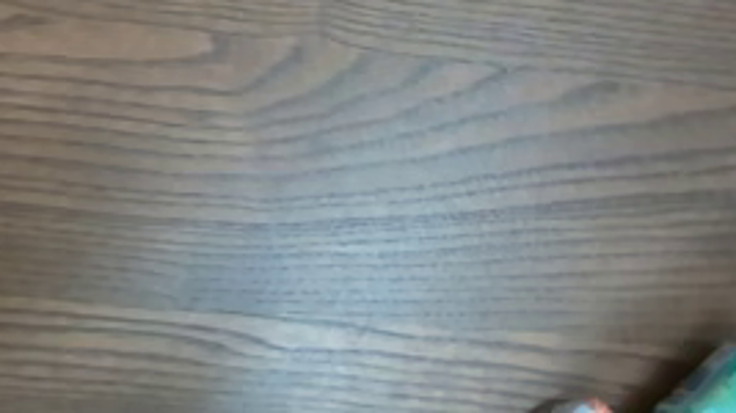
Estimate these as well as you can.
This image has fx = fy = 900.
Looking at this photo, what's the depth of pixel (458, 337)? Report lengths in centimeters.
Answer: about 40.8 cm
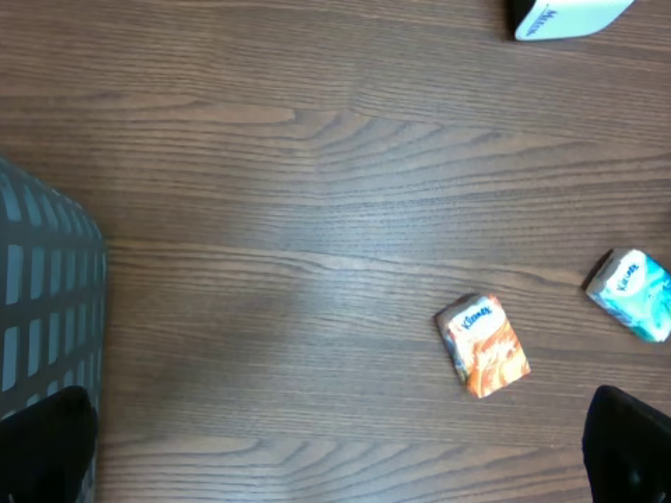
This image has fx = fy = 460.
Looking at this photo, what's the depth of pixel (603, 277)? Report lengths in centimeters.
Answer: about 41.0 cm
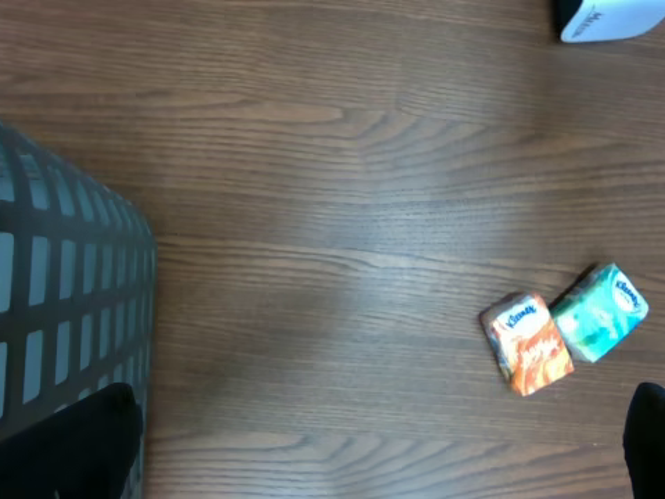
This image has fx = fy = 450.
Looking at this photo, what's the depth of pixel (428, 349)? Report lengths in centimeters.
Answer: about 39.4 cm
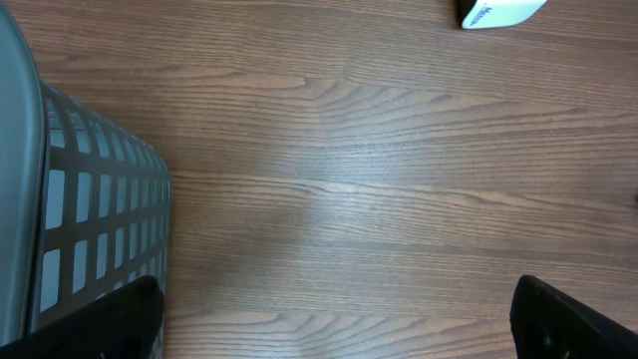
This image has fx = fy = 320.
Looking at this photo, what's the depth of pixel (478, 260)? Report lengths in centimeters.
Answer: about 41.1 cm
